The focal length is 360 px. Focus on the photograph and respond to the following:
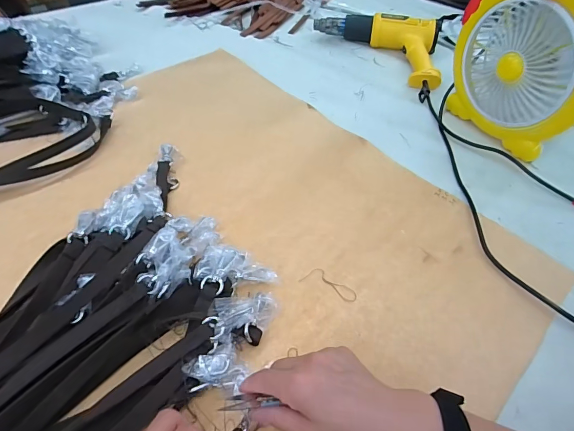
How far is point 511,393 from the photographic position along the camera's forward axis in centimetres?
34.1

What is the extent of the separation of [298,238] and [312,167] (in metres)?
0.14

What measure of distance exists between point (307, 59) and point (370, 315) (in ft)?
1.95

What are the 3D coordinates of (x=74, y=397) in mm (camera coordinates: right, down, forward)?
(-185, 161, 351)

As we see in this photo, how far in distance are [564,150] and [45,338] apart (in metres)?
0.78

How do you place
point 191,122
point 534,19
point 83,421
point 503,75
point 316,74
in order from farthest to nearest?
1. point 316,74
2. point 191,122
3. point 503,75
4. point 534,19
5. point 83,421

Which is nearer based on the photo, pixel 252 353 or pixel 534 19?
pixel 252 353

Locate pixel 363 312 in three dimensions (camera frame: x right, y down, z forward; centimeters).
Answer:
(8.9, 11.1, 41.2)

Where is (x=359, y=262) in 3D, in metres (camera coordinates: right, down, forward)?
(0.092, 0.059, 0.451)

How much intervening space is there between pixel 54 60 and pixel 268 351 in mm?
614

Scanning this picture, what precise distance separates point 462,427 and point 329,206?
0.31m

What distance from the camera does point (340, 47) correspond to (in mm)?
812

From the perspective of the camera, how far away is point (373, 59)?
2.551 ft

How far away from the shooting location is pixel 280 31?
85.6 cm

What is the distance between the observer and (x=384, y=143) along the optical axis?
1.990 ft

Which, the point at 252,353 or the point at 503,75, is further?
the point at 503,75

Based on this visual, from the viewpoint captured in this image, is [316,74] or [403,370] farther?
[316,74]

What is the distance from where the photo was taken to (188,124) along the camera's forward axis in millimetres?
640

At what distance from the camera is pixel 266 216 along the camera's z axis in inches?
20.23

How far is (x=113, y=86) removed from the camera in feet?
2.26

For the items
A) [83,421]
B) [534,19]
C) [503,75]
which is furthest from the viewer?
[503,75]

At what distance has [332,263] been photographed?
17.81 inches

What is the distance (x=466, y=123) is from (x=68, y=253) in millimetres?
636
